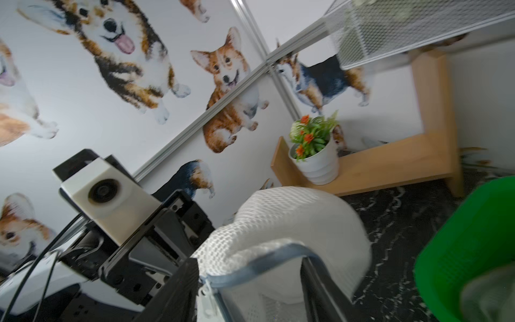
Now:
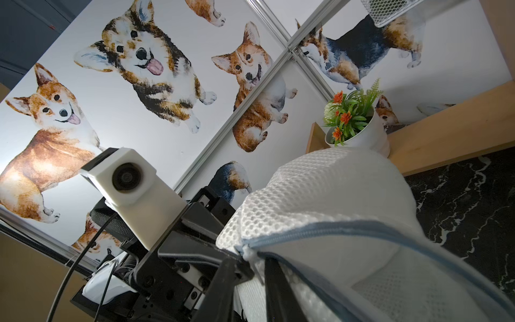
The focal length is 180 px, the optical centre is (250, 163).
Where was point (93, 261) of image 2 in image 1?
[7, 256]
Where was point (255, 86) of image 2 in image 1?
[231, 90]
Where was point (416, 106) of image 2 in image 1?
[361, 138]
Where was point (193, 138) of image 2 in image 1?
[159, 129]
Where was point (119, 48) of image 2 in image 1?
[82, 11]
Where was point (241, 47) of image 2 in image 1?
[222, 48]
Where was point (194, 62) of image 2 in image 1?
[171, 51]
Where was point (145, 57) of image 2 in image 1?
[114, 30]
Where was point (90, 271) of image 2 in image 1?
[0, 268]
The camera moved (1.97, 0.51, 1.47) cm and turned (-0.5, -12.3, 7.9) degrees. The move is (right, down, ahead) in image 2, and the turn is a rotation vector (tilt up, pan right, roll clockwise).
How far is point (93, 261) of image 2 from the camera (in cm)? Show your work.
Same point in image 1: (7, 256)
Lens distortion: small, but non-square pixels can throw off triangulation
Depth by eye ≈ 62.4 cm
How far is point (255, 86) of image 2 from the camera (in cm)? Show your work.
Same point in image 1: (231, 90)
Lens distortion: small, but non-square pixels can throw off triangulation
Depth by eye ≈ 67.6 cm
